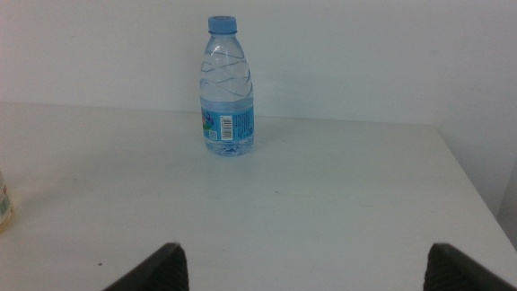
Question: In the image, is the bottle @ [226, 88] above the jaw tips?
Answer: yes

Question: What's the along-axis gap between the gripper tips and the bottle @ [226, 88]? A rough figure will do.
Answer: ~15 in

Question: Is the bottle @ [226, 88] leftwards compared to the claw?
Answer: yes

